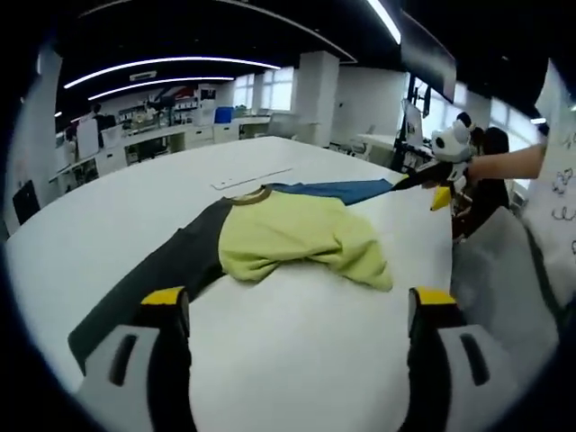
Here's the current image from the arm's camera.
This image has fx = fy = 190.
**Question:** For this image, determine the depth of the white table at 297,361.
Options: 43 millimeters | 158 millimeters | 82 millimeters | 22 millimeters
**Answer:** 158 millimeters

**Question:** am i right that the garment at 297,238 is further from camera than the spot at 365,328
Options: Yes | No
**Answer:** Yes

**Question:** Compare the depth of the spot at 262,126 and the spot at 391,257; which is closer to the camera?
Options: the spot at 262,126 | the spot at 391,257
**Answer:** the spot at 391,257

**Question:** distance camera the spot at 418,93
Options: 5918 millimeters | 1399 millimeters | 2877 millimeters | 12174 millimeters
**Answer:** 1399 millimeters

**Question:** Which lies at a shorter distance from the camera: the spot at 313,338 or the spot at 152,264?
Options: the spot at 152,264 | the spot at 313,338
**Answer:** the spot at 313,338

